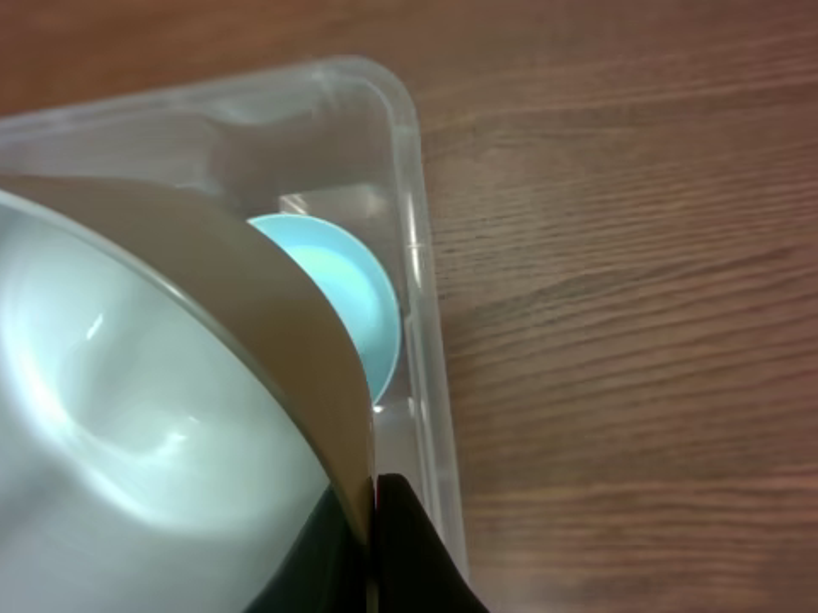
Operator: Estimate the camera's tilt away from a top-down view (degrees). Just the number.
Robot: 3
